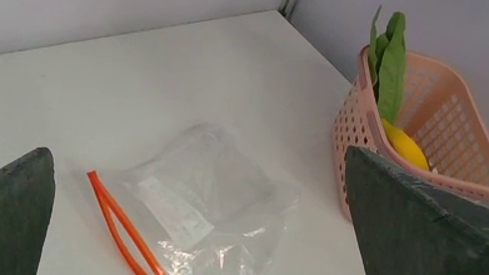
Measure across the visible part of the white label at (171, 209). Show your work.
Physical size ≈ 4.2 cm
Opposite edges: (158, 223), (181, 200)
Size in pixels = √((181 - 158)² + (223 - 200)²) = 33 px
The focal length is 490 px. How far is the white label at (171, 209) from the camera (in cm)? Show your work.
Depth = focal length × physical size / size in pixels = 490 × 4.2 / 33 = 62.4 cm
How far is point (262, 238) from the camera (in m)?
0.692
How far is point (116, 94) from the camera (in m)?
0.819
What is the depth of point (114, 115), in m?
0.786
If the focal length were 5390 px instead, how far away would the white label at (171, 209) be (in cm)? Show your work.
Depth = focal length × physical size / size in pixels = 5390 × 4.2 / 33 = 686.0 cm
